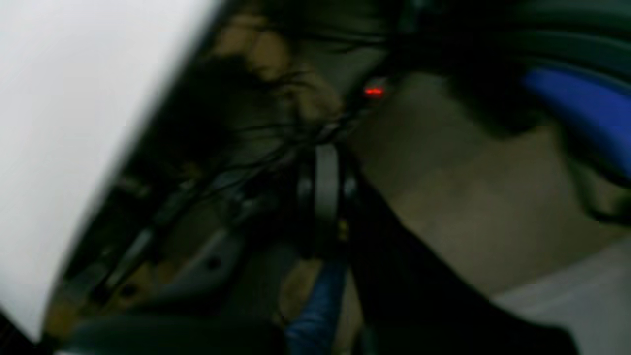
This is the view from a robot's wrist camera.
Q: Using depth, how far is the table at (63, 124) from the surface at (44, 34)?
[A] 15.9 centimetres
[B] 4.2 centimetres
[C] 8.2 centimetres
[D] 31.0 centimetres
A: B
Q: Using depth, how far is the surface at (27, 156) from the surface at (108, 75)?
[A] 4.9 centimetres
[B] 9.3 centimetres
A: B
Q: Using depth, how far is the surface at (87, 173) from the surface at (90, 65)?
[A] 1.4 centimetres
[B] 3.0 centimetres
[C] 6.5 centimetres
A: C
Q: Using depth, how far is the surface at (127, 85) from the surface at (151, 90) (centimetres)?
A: 1.2 centimetres.
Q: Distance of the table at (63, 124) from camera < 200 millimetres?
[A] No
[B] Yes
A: B
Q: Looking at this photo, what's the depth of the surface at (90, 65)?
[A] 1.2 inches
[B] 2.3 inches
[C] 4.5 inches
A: C
